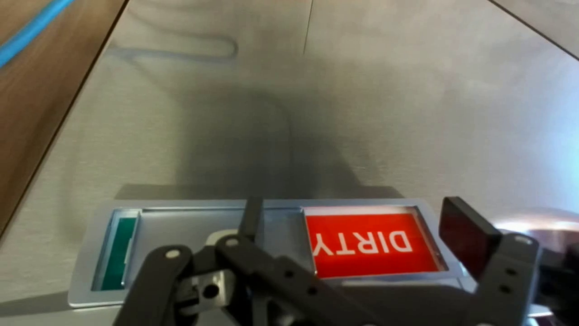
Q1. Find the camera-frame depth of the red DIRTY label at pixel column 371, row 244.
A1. 17.1 cm

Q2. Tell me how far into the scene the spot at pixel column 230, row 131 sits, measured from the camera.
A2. 22.0 cm

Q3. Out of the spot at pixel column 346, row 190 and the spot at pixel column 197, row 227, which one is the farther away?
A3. The spot at pixel column 346, row 190

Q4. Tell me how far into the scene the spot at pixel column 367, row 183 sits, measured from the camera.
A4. 20.8 cm

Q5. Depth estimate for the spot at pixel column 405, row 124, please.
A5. 26.4 cm

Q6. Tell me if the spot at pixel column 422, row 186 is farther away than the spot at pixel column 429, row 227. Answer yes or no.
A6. Yes

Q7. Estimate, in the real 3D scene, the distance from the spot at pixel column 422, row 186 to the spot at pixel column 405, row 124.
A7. 6.7 cm

